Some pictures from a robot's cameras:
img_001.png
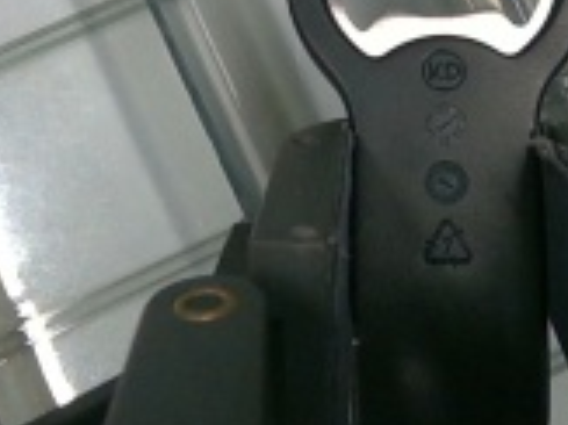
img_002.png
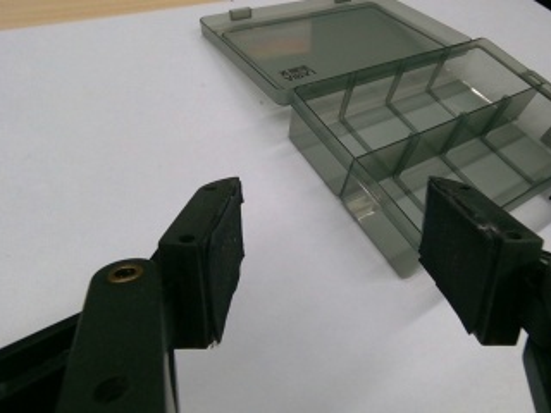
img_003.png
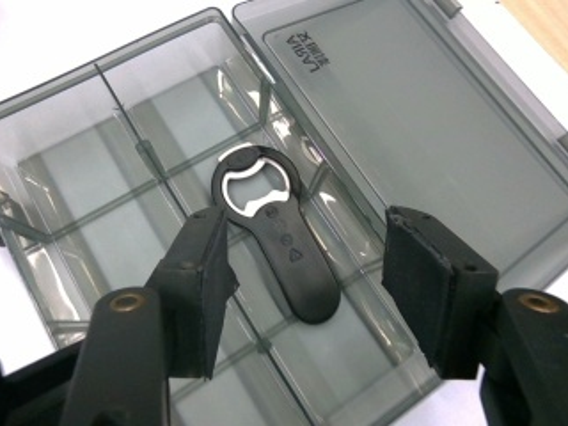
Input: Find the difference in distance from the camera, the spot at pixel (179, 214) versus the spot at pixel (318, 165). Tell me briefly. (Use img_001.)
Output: That's about 59 millimeters.
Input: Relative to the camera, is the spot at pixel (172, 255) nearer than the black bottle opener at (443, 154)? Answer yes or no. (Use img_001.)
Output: No.
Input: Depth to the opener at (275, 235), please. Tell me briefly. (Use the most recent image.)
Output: The depth is 188 millimeters.
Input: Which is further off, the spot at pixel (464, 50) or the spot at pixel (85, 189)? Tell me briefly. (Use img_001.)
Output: The spot at pixel (85, 189), I'd say.
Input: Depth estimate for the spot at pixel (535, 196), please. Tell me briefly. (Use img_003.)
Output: About 220 millimeters.
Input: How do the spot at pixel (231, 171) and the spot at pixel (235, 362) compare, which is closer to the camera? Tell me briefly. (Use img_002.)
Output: Closer: the spot at pixel (235, 362)
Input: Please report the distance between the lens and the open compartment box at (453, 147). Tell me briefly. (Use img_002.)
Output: About 274 millimeters.
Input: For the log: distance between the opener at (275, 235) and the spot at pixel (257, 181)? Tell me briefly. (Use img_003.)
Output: Roughly 34 millimeters in a straight line.
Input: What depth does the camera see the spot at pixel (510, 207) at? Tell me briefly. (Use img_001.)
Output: Approximately 86 millimeters.
